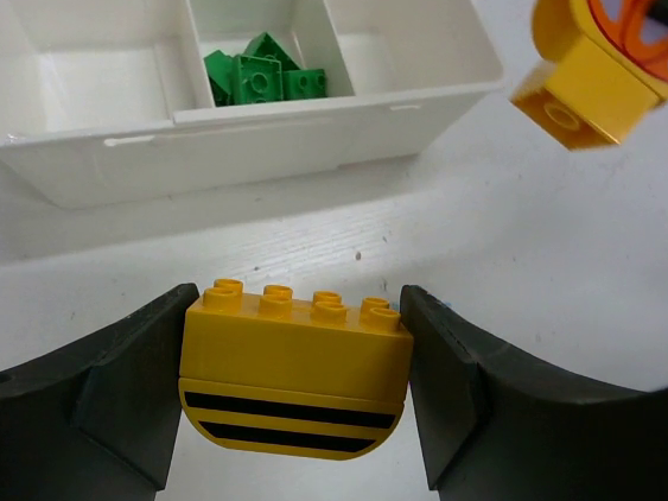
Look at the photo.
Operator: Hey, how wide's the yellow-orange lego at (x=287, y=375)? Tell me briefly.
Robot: A grasp on the yellow-orange lego at (x=287, y=375) requires a jaw opening of about 4.2 centimetres.
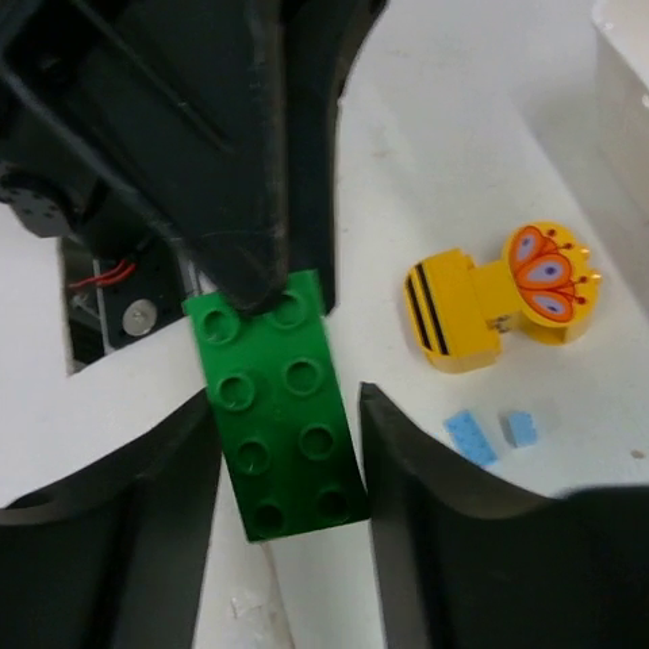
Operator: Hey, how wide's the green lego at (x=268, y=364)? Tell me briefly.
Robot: A grasp on the green lego at (x=268, y=364) requires a jaw opening of about 3.0 centimetres.
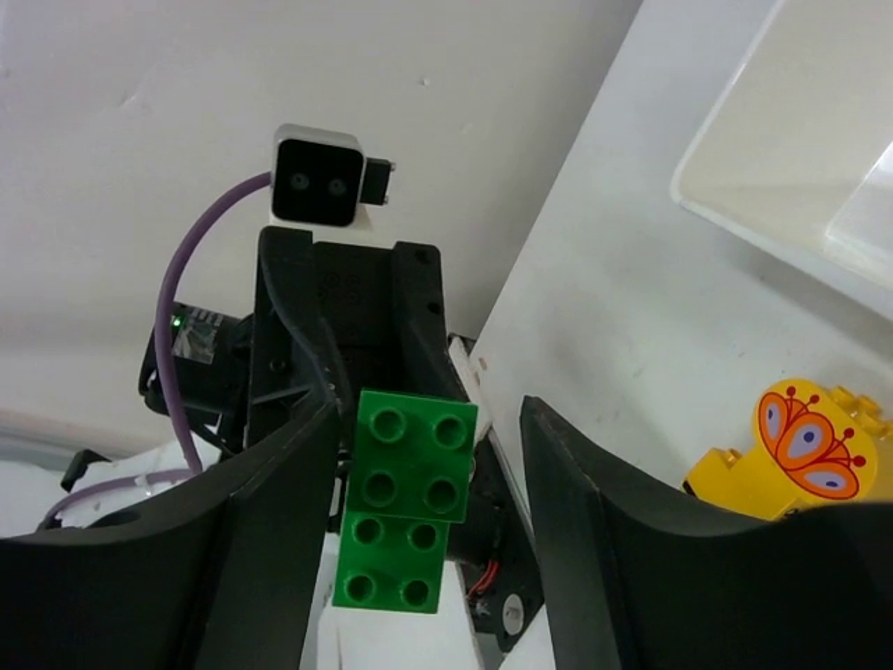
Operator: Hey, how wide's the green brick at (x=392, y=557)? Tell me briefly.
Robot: A grasp on the green brick at (x=392, y=557) requires a jaw opening of about 2.7 centimetres.
